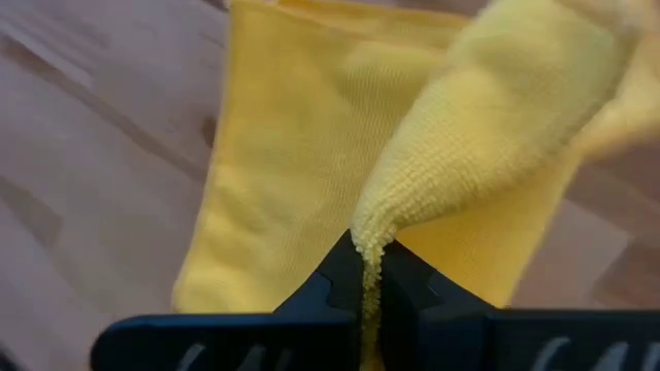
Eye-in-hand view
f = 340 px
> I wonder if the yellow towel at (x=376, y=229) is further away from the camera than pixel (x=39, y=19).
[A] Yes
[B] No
B
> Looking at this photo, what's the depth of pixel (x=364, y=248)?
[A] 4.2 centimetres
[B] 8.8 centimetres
B
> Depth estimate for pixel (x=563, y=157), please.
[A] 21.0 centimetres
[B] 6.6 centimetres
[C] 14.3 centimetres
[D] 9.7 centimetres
C
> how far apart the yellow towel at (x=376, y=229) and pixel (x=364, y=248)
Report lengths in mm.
8 millimetres
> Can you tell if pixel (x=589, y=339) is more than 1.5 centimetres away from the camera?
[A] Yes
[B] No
A
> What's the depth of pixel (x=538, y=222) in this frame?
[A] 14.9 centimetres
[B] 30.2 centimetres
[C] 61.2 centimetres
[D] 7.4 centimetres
A
